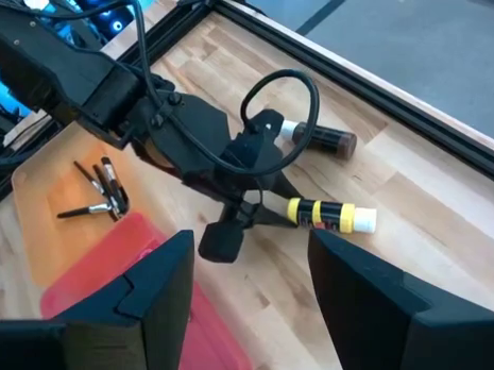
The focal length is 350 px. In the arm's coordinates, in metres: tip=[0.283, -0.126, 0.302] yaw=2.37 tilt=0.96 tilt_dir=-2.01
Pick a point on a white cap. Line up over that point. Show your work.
White cap: pixel (365, 214)
Spot straight below the gripper: (366, 345)
Error right in the picture ≈ 0.028 m
Error up in the picture ≈ 0.130 m
Picture right, in the arm's axes = (cos(yaw), sin(yaw)) = (cos(2.37), sin(2.37)) = (-0.717, 0.697)
Picture up, in the arm's axes = (-sin(yaw), cos(yaw)) = (-0.697, -0.717)
Move = error right * picture right + error up * picture up = 0.028 * (-0.717, 0.697) + 0.130 * (-0.697, -0.717) = (-0.111, -0.074) m
Goal = tip + move = (0.283, -0.126) + (-0.111, -0.074) = (0.172, -0.200) m
Length of the move = sqrt((-0.111)^2 + (-0.074)^2) = 0.133 m
Already lined up (within 0.02 m)? 0.133 >= 0.02, so no
